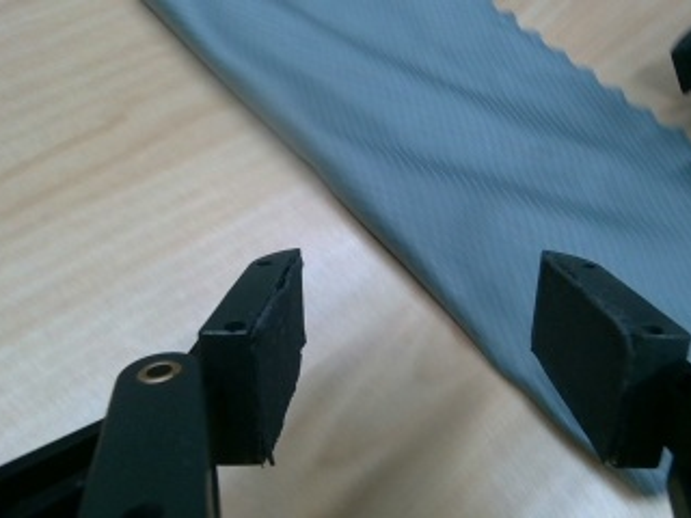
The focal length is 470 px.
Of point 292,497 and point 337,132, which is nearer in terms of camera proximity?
point 292,497

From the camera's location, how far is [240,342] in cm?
7.0

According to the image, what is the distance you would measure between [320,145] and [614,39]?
0.142m

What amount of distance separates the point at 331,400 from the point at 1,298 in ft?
0.299

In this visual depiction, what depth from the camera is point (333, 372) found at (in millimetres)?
119

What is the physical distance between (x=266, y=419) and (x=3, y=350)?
0.280 ft

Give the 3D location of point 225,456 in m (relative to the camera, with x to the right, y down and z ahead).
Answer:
(-0.019, 0.032, 0.075)

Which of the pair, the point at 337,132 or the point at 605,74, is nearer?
the point at 337,132

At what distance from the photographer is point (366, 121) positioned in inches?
6.46

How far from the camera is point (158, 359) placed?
0.071m

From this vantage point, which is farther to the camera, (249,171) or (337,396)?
(249,171)

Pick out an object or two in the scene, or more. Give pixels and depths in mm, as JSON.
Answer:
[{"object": "cloth", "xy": [519, 139], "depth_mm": 163}]

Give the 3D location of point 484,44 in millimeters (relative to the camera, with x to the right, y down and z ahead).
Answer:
(57, -88, 188)

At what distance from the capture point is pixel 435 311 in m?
0.129

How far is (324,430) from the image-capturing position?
0.112 m

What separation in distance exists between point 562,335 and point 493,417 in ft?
0.131

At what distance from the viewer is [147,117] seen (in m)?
0.162

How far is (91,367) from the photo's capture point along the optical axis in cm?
11.9
